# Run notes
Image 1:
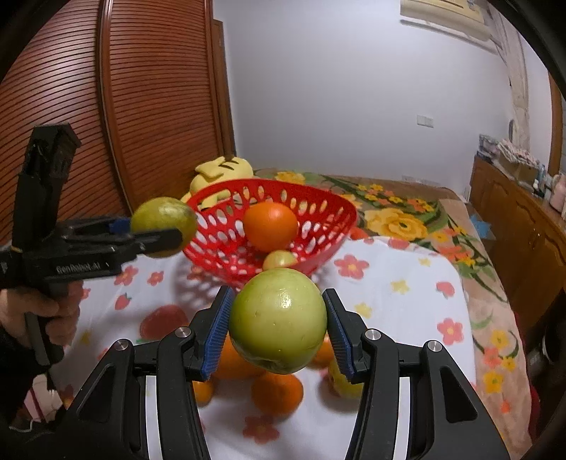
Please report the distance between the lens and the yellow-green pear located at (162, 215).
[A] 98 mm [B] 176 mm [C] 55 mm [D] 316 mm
B
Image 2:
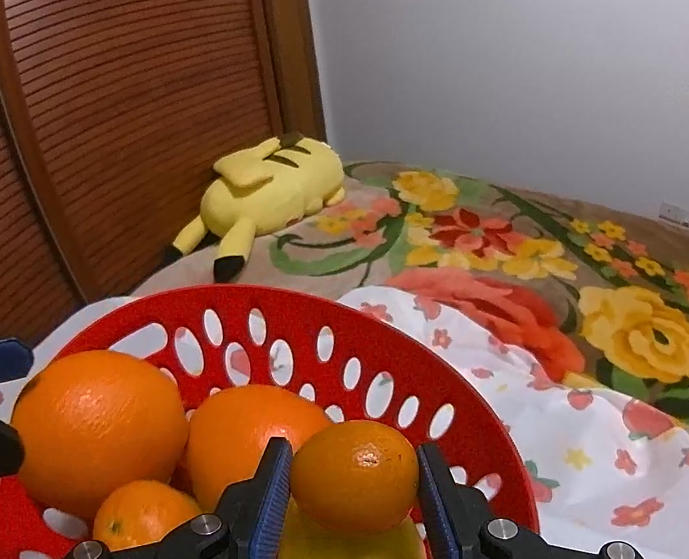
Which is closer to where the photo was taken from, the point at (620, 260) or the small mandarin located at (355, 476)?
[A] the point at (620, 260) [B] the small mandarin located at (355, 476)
B
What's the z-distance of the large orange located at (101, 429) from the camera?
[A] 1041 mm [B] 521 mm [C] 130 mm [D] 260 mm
C
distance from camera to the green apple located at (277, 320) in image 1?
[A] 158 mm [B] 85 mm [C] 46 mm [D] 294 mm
B
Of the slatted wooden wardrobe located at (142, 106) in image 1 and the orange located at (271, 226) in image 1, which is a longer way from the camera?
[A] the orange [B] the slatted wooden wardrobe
B
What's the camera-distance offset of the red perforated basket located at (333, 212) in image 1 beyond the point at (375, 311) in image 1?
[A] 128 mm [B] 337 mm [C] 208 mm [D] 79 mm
D
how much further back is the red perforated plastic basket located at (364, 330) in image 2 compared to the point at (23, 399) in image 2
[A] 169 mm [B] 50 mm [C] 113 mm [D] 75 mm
D
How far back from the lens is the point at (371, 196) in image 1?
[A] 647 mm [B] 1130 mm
B
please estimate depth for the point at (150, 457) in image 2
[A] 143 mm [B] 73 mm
A
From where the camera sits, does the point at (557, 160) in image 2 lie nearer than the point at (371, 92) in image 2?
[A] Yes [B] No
A
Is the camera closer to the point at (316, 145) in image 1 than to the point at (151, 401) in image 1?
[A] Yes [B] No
B
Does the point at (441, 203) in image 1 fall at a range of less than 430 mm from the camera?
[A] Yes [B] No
B
